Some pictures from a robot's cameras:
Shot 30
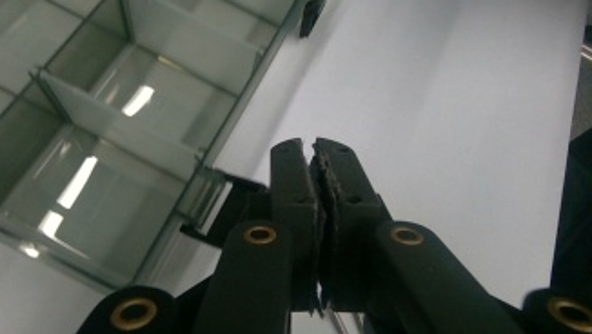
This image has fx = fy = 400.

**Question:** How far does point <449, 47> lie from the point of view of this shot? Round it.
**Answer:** about 24 cm

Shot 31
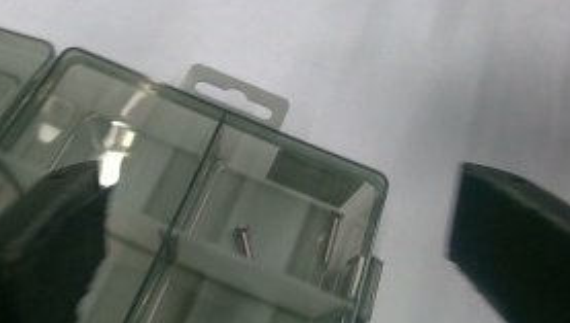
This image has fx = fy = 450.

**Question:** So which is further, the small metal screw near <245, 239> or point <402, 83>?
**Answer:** point <402, 83>

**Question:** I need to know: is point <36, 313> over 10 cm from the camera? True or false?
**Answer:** false

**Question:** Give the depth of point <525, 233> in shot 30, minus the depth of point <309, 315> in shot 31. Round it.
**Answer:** 4 cm

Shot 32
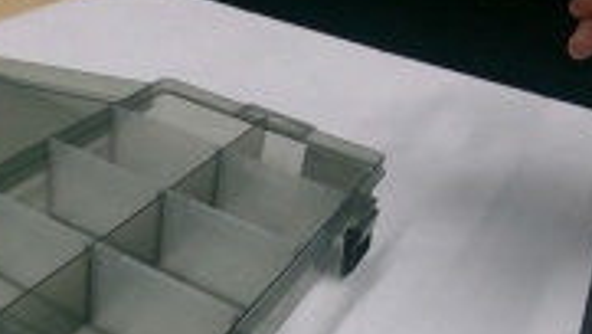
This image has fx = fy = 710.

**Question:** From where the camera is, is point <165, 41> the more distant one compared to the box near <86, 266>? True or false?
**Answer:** true

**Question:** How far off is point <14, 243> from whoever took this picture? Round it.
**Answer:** about 27 cm

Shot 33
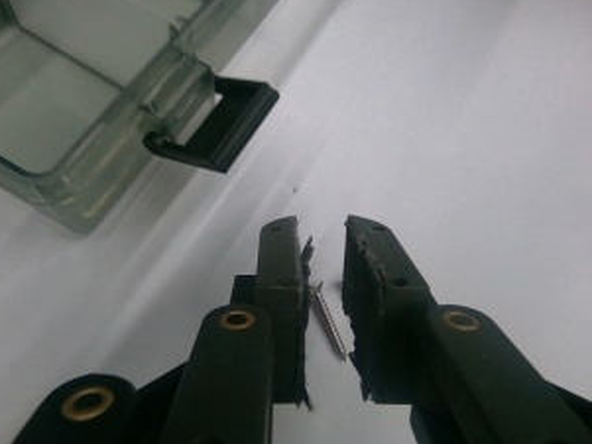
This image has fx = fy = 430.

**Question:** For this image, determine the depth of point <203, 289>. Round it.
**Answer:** about 13 cm

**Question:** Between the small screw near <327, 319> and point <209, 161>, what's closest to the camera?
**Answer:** point <209, 161>

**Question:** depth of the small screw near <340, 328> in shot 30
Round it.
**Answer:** about 17 cm

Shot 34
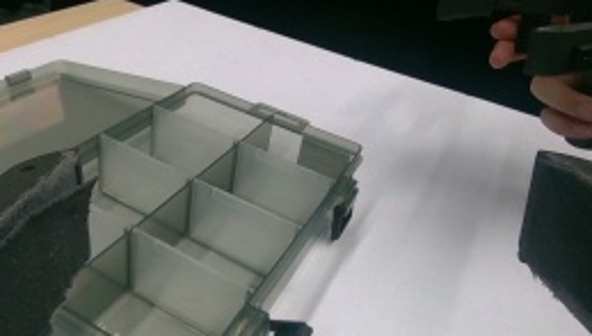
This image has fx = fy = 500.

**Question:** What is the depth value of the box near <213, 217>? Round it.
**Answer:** about 27 cm

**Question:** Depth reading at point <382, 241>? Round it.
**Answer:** about 32 cm

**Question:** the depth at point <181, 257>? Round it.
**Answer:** about 21 cm

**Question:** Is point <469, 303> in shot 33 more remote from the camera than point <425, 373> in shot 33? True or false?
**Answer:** true

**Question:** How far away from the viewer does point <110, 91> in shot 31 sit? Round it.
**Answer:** about 17 cm

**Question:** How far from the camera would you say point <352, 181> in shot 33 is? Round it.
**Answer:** about 15 cm

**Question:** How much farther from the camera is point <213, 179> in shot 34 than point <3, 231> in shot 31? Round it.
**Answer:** 22 cm

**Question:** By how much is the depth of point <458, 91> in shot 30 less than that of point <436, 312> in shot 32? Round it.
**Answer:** 10 cm

